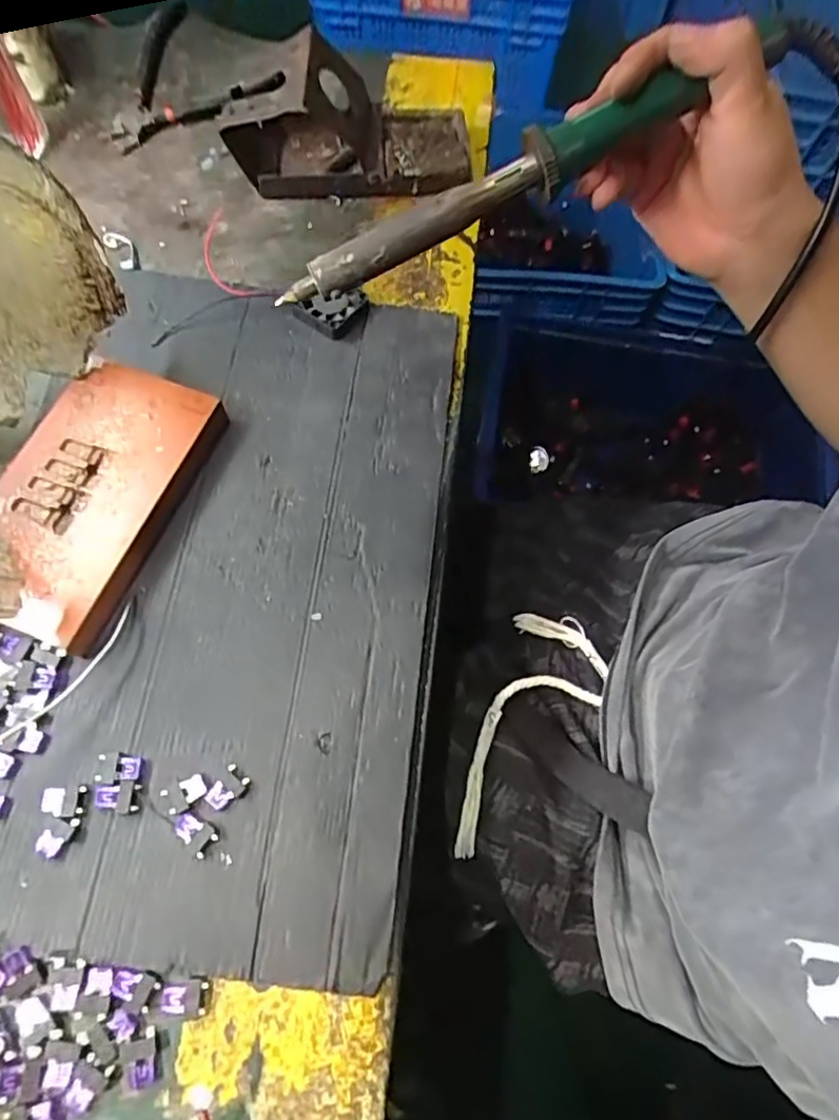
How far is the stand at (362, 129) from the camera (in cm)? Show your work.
Opposite edges: (220, 129), (467, 129)
Physical span ≈ 17.6 cm
Apparent span = 467 − 220 = 247 px
Focal length ≈ 640 px
Depth = focal length × physical span / apparent span = 640 × 17.6 / 247 = 45.6 cm
